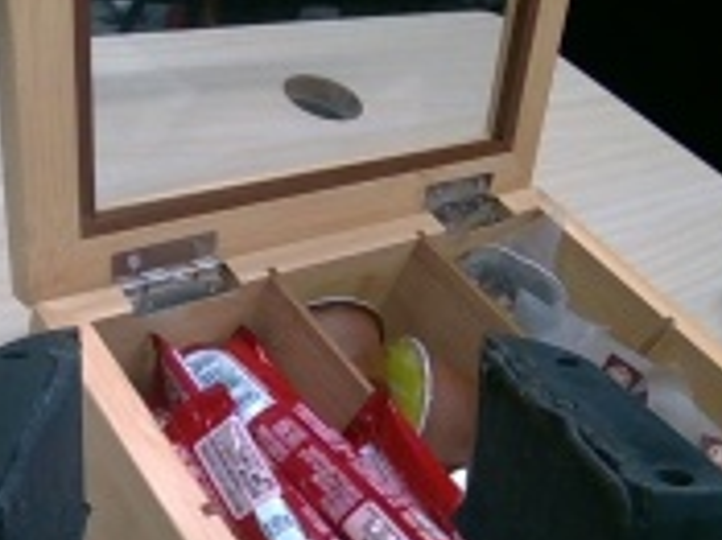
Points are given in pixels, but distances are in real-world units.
* **Euclidean distance point (204, 204) to point (629, 352):** 15.9 cm
* **estimated 3D distance, point (484, 282) to point (307, 290):** 8.1 cm
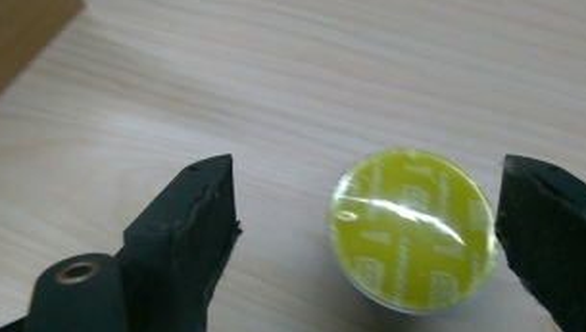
* **Euclidean distance point (179, 296) to point (390, 286):** 6.6 cm
* **estimated 3D distance, point (200, 146) to point (344, 198):** 7.9 cm
